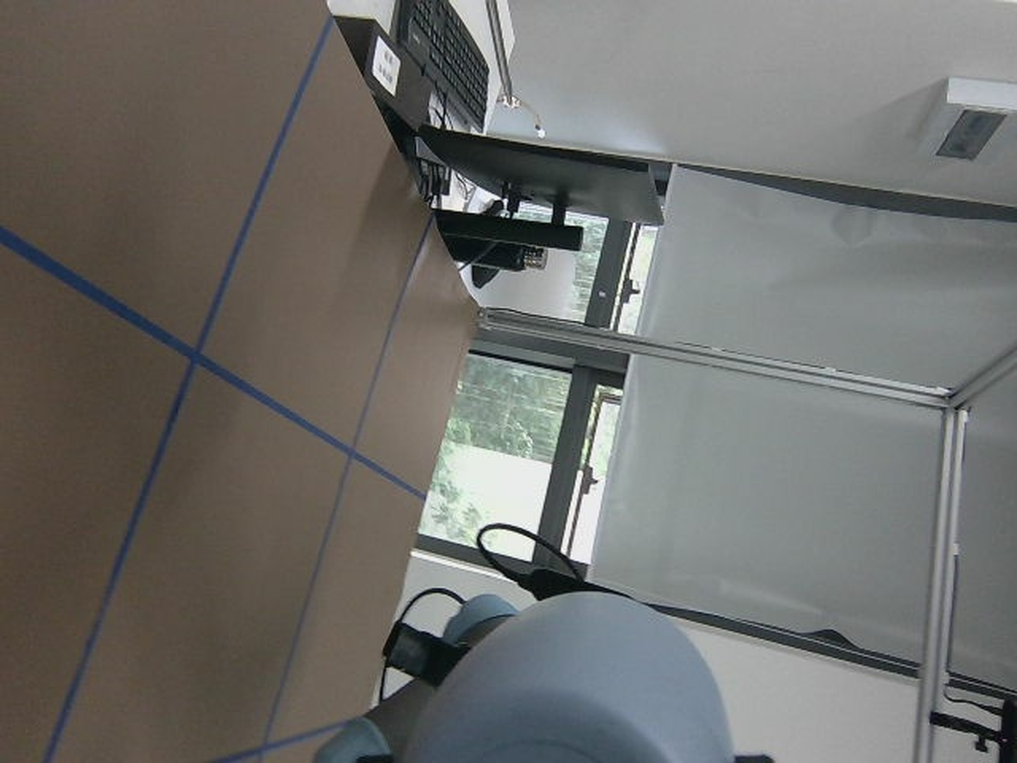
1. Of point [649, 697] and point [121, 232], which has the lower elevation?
Point [121, 232].
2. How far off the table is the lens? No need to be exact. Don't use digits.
Four hundred forty-six millimetres.
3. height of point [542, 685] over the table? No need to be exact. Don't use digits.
Four hundred thirty millimetres.
